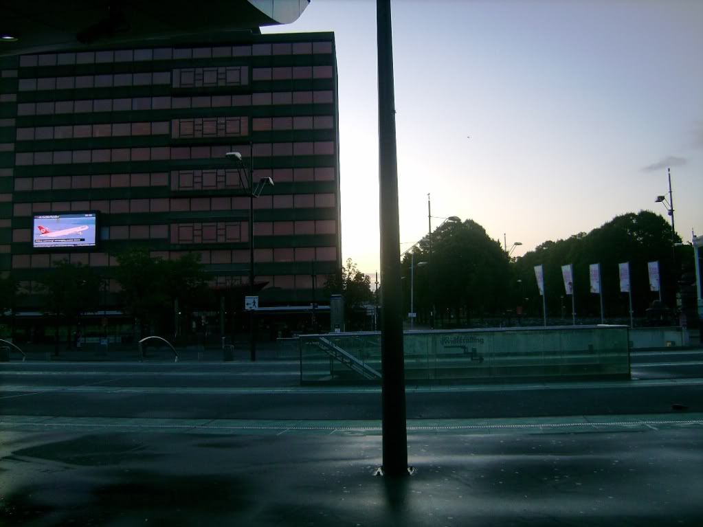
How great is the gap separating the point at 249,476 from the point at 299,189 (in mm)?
59188

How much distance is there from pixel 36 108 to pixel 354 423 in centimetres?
7145

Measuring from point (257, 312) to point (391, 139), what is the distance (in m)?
58.2

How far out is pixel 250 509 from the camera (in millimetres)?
5438

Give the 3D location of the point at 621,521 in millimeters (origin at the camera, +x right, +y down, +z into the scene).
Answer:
(2288, 2184, 4906)

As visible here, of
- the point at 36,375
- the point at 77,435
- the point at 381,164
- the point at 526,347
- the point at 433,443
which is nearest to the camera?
the point at 381,164

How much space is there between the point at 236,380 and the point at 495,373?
27.9ft

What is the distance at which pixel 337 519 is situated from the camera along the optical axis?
5.09m

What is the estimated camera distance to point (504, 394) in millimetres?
13750

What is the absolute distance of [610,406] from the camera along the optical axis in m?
11.5

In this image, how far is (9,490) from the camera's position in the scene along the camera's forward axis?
20.6 ft

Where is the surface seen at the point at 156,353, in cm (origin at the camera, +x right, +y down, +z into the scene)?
(-1411, 651, 4188)

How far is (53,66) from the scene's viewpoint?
6819cm

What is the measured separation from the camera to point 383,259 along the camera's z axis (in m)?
6.66

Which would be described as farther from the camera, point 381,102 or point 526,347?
point 526,347

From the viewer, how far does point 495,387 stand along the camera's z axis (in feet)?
50.1

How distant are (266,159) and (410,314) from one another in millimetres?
23849

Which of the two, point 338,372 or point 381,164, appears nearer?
point 381,164

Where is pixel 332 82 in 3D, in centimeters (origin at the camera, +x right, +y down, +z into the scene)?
(-217, -2037, 6525)

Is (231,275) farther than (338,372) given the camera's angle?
Yes

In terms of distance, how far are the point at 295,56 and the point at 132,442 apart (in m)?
62.6

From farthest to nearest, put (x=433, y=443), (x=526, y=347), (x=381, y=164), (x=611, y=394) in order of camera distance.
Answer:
(x=526, y=347), (x=611, y=394), (x=433, y=443), (x=381, y=164)

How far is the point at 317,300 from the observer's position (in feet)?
209
